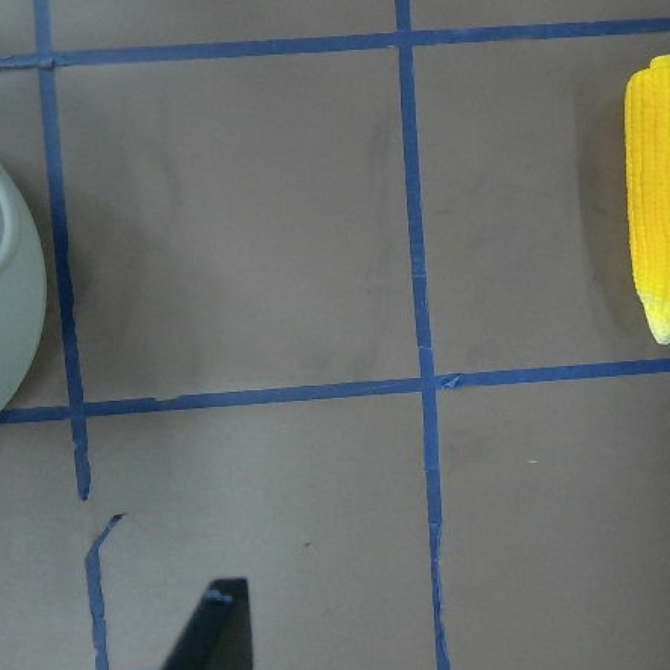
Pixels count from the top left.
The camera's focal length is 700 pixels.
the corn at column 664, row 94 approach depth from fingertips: 31 cm
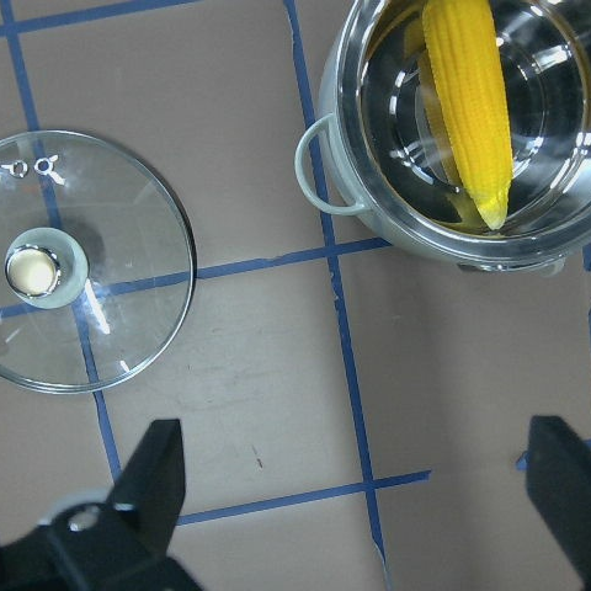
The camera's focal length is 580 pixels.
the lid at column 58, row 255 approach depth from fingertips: 31 cm
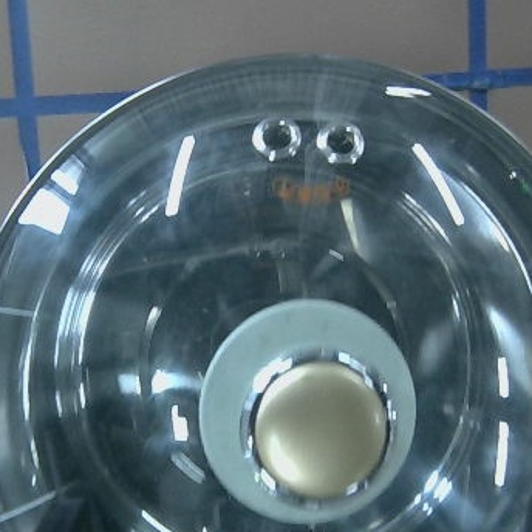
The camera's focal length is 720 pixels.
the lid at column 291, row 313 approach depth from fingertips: 6 cm
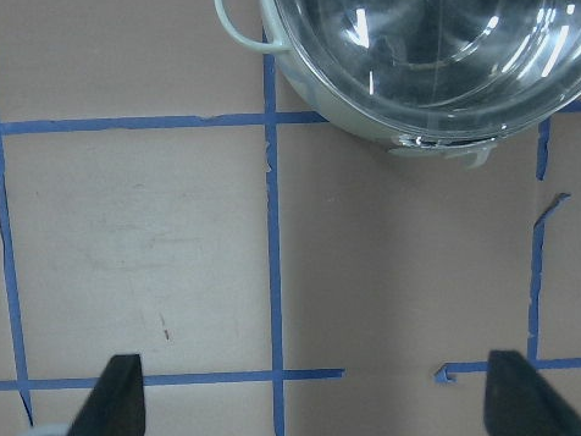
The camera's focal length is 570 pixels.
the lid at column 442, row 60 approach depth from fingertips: 31 cm
